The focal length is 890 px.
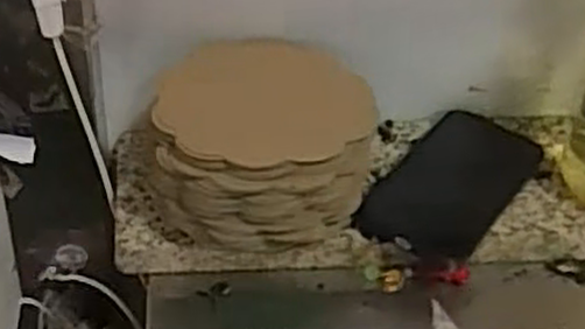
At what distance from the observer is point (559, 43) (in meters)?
0.682

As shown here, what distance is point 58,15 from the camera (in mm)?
520

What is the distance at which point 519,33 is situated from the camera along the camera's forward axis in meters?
0.677

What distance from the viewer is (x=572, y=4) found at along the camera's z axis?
2.170ft

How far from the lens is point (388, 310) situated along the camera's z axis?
61.0 cm

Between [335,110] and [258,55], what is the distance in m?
0.083

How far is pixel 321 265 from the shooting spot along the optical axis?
0.606 m

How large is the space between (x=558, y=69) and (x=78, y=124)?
0.360m

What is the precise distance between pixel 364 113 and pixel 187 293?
0.168 meters

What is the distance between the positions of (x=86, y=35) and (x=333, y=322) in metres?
0.250

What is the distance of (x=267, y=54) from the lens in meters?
0.620

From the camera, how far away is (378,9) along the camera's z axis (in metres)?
0.655

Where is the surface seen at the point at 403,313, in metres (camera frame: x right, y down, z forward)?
(0.071, 0.097, 0.608)

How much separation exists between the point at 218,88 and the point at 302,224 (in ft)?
0.336

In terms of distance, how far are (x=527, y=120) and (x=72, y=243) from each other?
1.198ft

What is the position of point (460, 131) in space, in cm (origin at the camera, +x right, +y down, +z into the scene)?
(12.3, -2.6, 68.8)

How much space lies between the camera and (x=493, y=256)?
623 mm

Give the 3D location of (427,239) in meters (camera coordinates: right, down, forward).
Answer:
(0.092, 0.052, 0.644)
